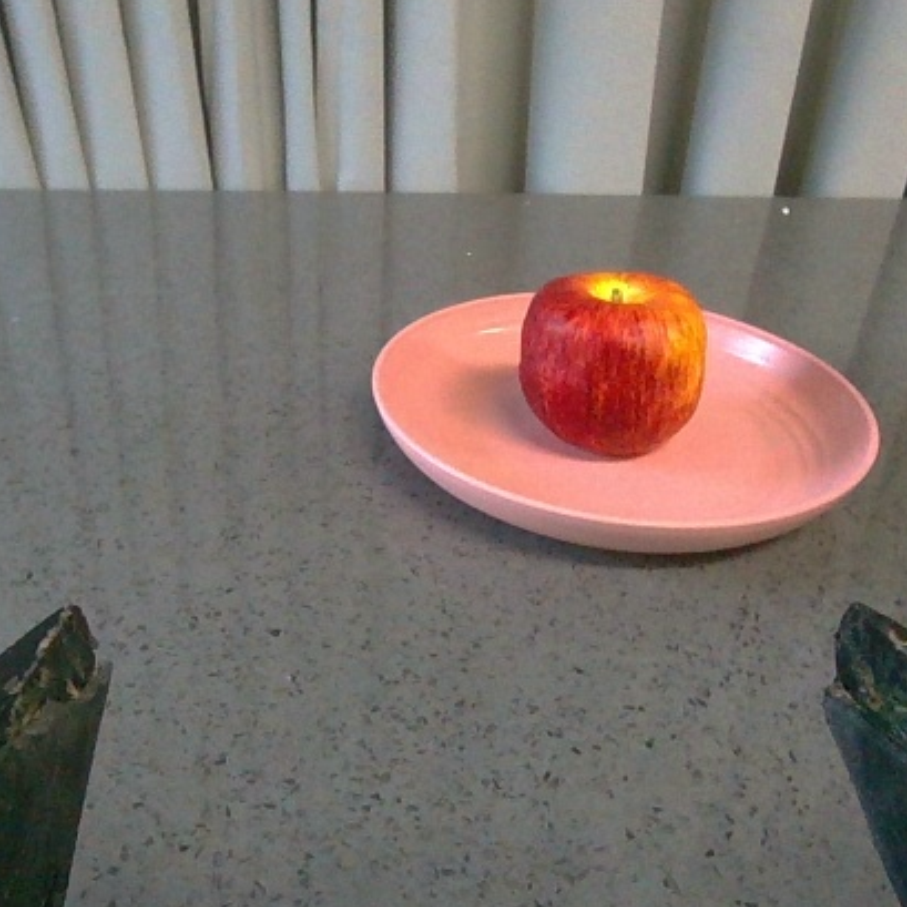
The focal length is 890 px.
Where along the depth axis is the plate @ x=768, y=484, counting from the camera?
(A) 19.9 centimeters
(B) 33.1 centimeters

B

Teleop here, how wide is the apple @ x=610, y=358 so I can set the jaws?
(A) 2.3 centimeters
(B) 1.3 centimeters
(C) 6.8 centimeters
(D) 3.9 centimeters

C

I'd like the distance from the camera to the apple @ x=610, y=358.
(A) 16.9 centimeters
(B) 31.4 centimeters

B

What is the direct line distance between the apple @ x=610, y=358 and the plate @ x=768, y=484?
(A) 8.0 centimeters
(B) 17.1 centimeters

A

